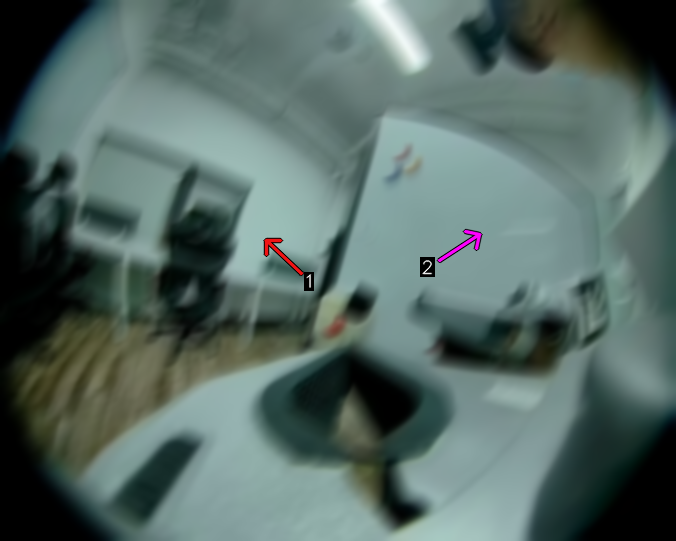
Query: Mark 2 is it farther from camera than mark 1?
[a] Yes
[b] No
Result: b
